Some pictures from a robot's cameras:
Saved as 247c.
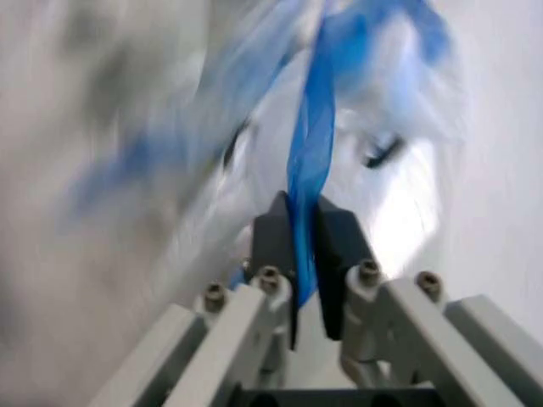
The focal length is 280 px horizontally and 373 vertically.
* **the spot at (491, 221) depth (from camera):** 22.0 cm
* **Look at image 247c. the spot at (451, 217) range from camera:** 22.7 cm
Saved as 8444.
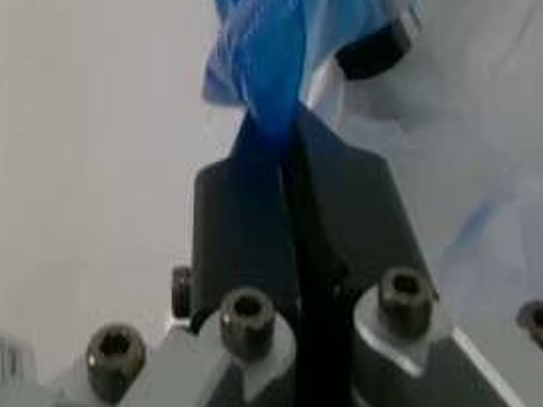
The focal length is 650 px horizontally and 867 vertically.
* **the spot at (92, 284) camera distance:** 47.9 cm
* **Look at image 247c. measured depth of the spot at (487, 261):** 22.0 cm
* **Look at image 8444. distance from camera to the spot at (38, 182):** 50.1 cm
